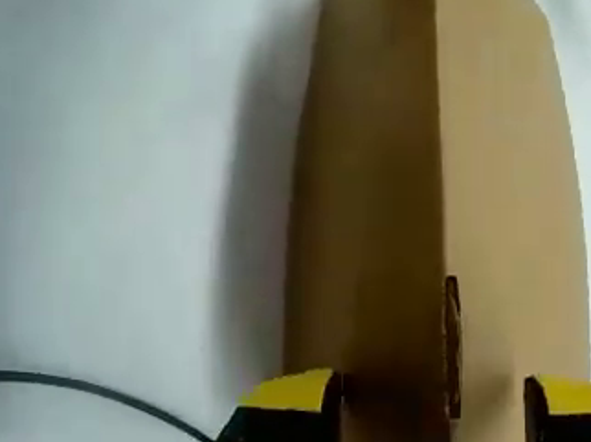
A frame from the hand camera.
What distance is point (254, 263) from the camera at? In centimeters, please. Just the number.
19.1
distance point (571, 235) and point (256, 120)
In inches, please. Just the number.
6.9
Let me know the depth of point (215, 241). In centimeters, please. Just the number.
18.5
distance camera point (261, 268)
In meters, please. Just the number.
0.193
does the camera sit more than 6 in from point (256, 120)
Yes
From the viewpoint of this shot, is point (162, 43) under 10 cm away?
No
